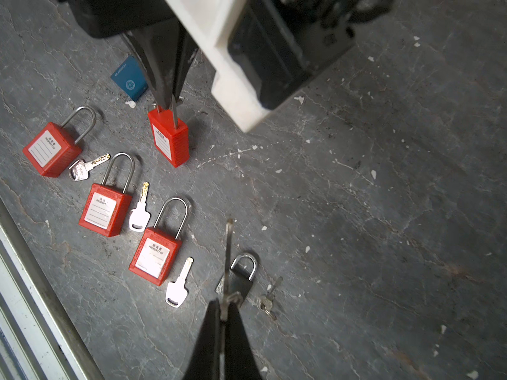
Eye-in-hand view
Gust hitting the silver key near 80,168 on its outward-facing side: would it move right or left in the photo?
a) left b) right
b
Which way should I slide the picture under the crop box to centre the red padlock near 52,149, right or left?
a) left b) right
b
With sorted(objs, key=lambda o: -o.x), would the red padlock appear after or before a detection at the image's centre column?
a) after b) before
a
